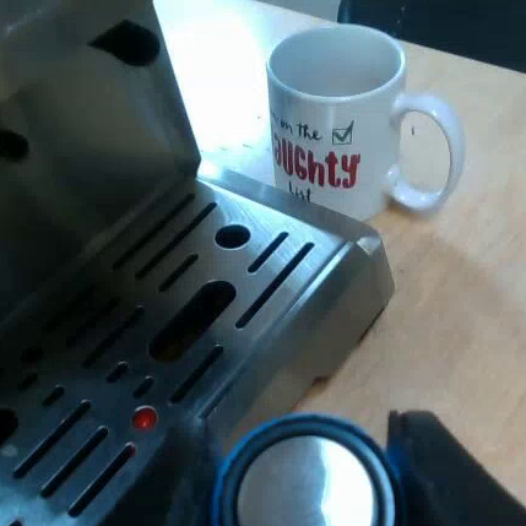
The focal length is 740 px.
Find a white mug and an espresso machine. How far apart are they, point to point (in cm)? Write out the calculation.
White mug: at (336, 77), depth ≈ 47.4 cm
Espresso machine: at (109, 308), depth ≈ 36.4 cm
Offset across the image ≈ 18.9 cm
Depth offset = 47.4 - 36.4 = 11.0 cm
Total distance = sqrt(offset across the image^2 + depth offset^2) = sqrt(18.9^2 + 11.0^2) = 21.9 cm
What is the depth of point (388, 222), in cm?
47.9
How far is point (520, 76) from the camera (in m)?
0.581
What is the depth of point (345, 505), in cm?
9.6
